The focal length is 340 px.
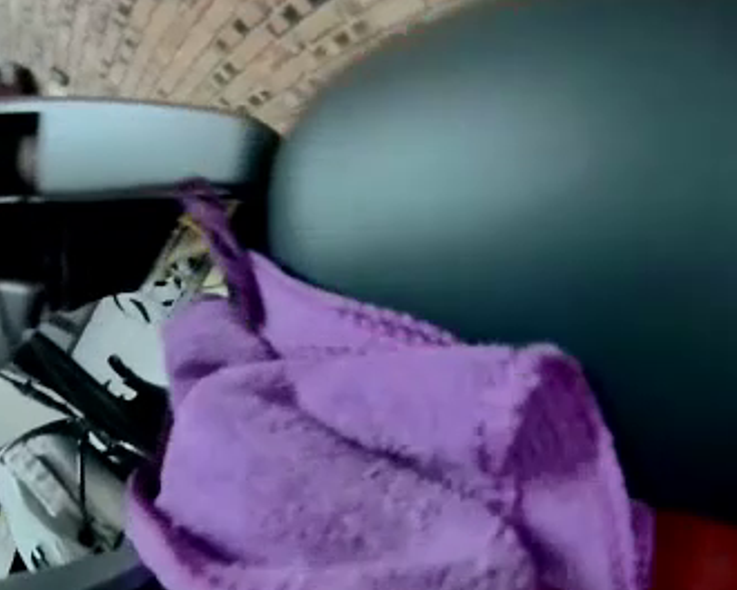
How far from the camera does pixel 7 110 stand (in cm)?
5.7

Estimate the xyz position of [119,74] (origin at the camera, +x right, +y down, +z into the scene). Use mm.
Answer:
(-815, -882, 950)

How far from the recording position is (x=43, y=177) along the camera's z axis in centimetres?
6.8

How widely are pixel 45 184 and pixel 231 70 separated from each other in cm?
107.5

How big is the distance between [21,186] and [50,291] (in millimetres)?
42

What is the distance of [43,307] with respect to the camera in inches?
3.45

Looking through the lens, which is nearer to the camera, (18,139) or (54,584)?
(54,584)

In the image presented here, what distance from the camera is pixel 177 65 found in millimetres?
895

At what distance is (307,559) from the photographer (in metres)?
0.061

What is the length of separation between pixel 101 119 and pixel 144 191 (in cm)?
2.5

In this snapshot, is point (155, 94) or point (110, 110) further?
point (155, 94)

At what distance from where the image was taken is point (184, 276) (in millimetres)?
1978

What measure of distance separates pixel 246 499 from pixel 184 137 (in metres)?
0.102

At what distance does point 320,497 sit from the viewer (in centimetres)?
6.9

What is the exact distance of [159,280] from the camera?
6.359ft

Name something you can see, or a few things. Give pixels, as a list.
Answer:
- bunched purple cloth (383,474)

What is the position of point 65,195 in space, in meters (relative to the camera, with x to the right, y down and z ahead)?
(-0.084, -0.035, 0.073)
